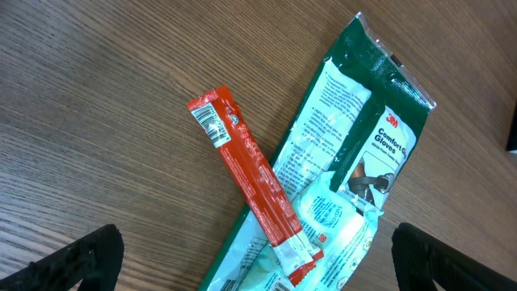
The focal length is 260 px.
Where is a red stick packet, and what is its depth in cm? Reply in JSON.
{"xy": [214, 108], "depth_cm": 19.2}
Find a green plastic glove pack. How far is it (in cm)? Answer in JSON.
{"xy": [345, 149], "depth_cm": 23.0}
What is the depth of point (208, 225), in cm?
20.6
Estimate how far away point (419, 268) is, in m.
0.072
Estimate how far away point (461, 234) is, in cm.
32.7
